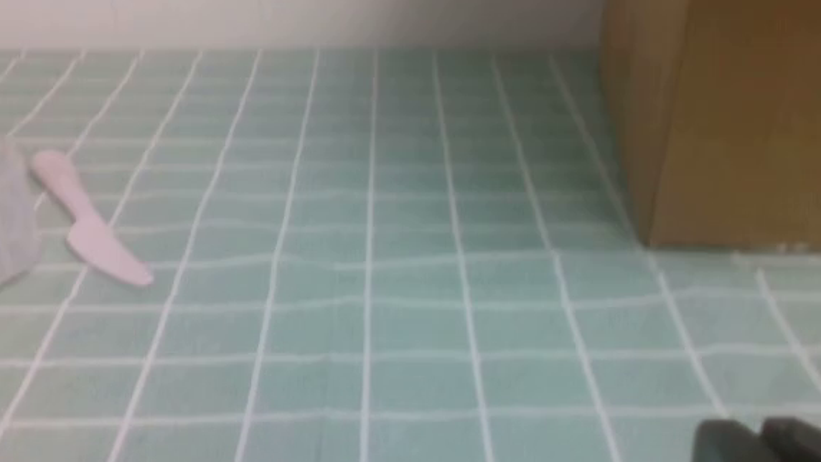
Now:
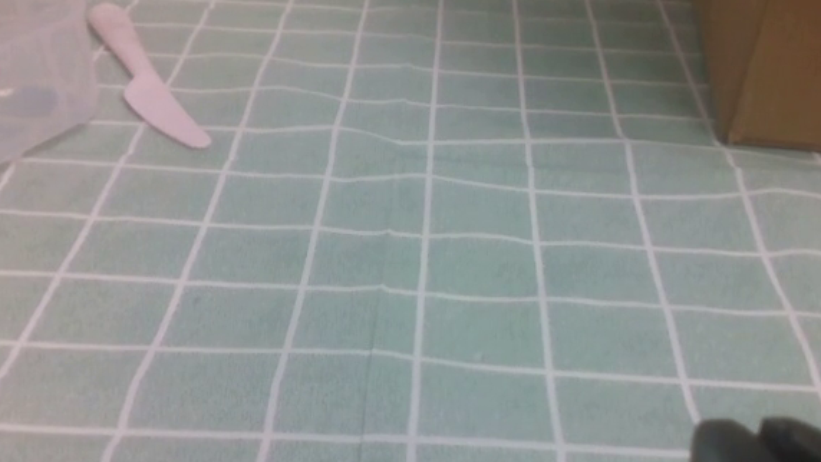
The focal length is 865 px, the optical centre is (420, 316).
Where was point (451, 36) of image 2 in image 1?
[384, 162]
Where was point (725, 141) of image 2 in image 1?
[647, 245]
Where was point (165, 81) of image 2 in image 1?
[108, 222]
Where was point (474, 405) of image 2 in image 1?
out of view
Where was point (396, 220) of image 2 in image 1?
[338, 343]
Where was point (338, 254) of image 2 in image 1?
[281, 381]
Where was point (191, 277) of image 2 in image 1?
[136, 415]
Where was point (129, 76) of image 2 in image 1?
[72, 220]
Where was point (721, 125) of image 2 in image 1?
[642, 231]
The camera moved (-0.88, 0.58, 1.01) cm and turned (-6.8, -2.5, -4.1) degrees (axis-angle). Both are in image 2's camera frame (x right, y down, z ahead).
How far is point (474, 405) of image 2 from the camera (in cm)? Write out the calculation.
In image 1: out of view, so can't triangulate
Depth by eye ~ 29.5 cm
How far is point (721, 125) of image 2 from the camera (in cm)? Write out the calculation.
In image 1: (642, 231)
Lens distortion: small
Corrected for the turn = (642, 231) rotated by (6.8, 2.5, 4.1) degrees = (697, 142)
Shift in x = 697 - 721 = -24 px
Pixels from centre = 697 - 420 = 277 px
Depth = (focal length * move right - pixels from centre * move ahead) / shift = (865 * (-0.88) - 277 * 1.01) / (-24) = (-761.2 - 279.77) / (-24) = -1040.97 / (-24) = 43.4 cm
